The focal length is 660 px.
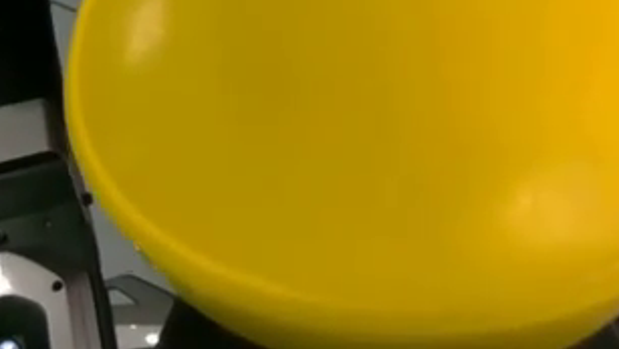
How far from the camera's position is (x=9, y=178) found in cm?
43.5

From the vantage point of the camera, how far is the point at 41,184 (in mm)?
440

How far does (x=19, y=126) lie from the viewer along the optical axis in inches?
17.87

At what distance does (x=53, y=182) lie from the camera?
442 mm

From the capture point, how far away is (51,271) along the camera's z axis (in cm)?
41.1

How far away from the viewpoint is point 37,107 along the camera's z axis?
463 millimetres

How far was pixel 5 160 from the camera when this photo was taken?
17.23 inches
